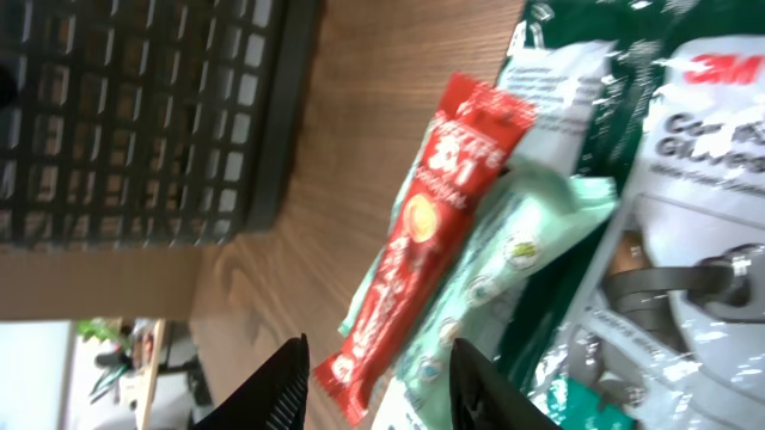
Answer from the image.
Input: In this picture, how far from the camera is the pale green packet at (545, 209)?
Output: Close to 12.4 centimeters.
Input: how far is the pale green packet at (545, 209) off the gripper centerline, left or right?
Output: Best guess: 5.3 centimeters to the right.
Input: What's the fingertip-to-target distance if the target is the red sachet at (482, 120)?
Output: About 7.9 centimeters from the red sachet at (482, 120).
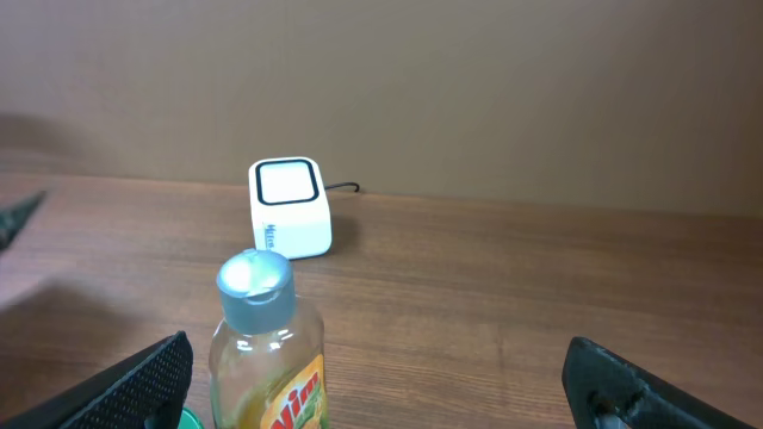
Input: In this picture, how far from the camera is the white scanner at (287, 192)?
Output: Close to 46.9 centimeters.
Input: how far is the white scanner at (287, 192) off the gripper centerline, left or right?
Output: Best guess: 11.1 centimeters to the left.
Input: What's the fingertip-to-target distance if the target is the yellow bottle at (266, 353)?
Output: About 8.5 centimeters from the yellow bottle at (266, 353).
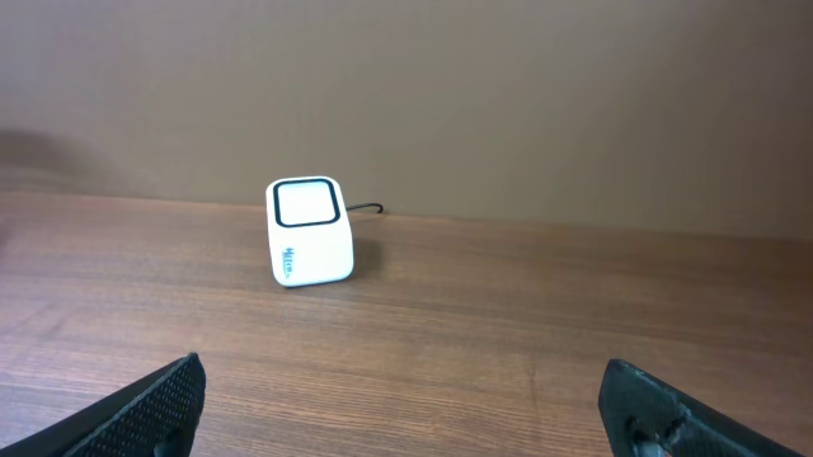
Input: In this picture, how far from the camera is the white scanner at (309, 222)?
Output: Close to 46.2 centimeters.
Input: how far is the white scanner at (309, 222) off the gripper centerline, left or right?
Output: Best guess: 10.7 centimeters to the left.
